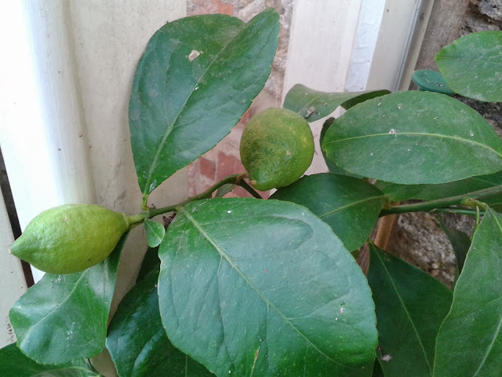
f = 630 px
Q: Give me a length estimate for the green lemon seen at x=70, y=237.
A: around 0.073 m
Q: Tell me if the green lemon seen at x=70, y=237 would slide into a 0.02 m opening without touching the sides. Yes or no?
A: no
